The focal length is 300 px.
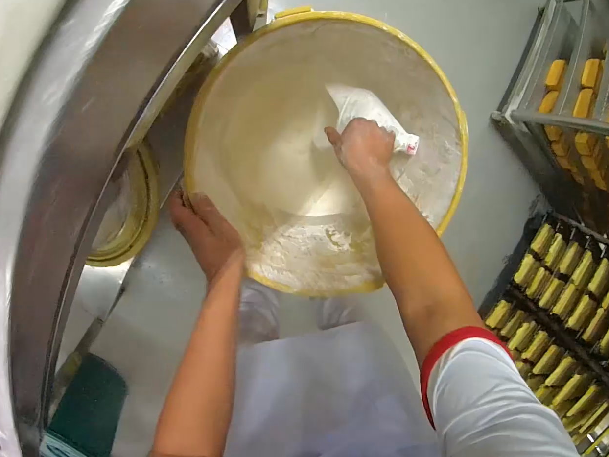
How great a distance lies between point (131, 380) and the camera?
1.292 meters

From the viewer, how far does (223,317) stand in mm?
365

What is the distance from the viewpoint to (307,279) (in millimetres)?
522

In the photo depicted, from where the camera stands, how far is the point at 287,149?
2.562 ft

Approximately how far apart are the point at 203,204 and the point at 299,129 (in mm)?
463

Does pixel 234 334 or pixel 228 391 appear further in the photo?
pixel 234 334

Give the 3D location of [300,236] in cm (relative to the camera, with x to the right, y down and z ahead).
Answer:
(-1.0, 1.9, 69.1)

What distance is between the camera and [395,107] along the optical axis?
1.948ft

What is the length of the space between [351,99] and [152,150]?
0.505m

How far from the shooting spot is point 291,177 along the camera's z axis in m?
0.814

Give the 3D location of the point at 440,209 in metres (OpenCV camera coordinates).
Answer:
(0.241, -0.033, 0.500)

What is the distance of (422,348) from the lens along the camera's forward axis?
0.285 meters

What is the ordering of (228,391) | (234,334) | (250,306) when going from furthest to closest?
(250,306), (234,334), (228,391)

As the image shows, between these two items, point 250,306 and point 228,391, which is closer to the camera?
point 228,391

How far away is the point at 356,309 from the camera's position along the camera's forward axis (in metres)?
0.729

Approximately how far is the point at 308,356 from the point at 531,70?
1221 mm

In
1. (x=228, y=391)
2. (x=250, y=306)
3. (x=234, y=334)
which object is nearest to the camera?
(x=228, y=391)

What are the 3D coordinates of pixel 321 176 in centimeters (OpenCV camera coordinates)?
(4.7, -14.5, 84.1)

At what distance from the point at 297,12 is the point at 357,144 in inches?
9.26

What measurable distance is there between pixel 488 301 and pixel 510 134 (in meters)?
0.817

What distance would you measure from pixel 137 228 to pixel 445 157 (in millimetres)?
729

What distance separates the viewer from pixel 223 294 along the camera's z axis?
37.2 cm
